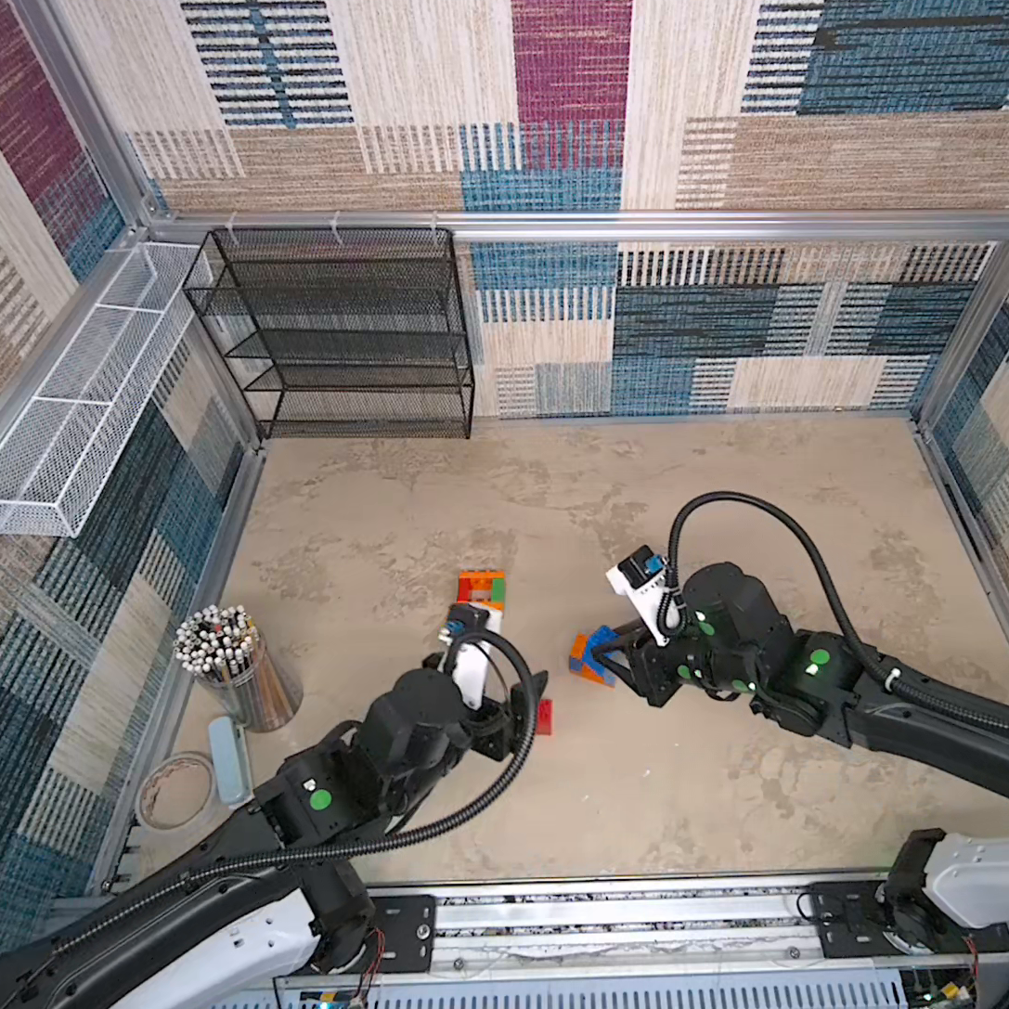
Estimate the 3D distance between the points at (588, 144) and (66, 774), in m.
0.98
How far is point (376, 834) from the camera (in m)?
0.55
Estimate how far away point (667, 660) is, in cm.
68.5
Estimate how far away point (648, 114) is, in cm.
86.8
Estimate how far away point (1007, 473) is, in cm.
105.9
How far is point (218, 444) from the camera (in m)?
1.17
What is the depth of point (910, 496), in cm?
114.3
